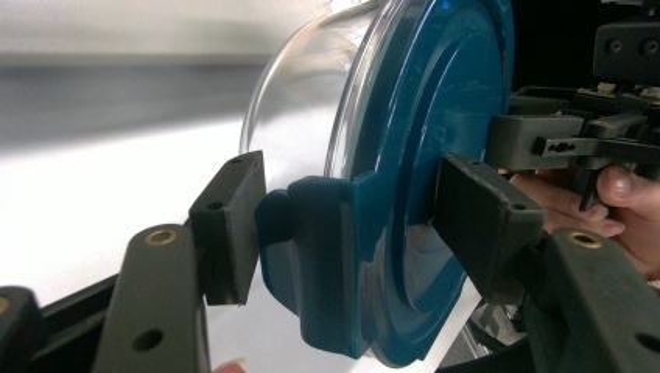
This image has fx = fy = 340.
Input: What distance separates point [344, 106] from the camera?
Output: About 89 millimeters.
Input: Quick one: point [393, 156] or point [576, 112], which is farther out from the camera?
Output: Point [576, 112] is the more distant one.
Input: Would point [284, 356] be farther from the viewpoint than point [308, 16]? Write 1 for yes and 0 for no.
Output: 0
